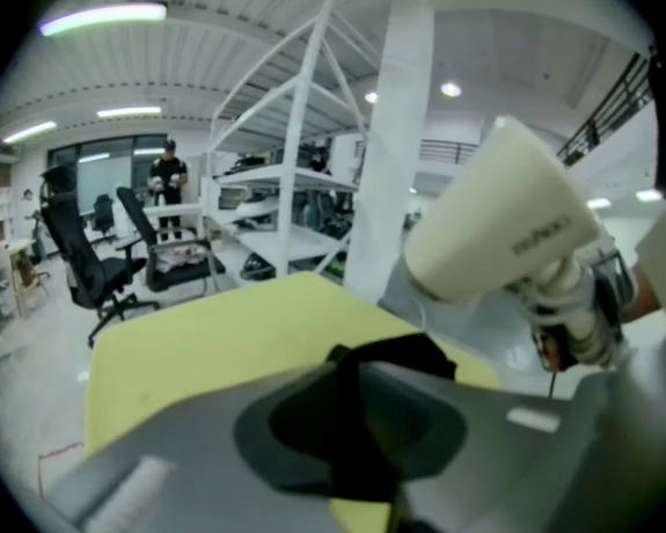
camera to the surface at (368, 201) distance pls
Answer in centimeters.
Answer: 94.3 centimeters
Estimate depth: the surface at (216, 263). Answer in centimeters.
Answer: 109.4 centimeters
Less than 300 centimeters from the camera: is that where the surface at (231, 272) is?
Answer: yes
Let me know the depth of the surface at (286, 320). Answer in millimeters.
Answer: 370 millimeters
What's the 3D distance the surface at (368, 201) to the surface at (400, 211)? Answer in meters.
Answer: 0.216 meters
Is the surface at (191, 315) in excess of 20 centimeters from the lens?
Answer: yes
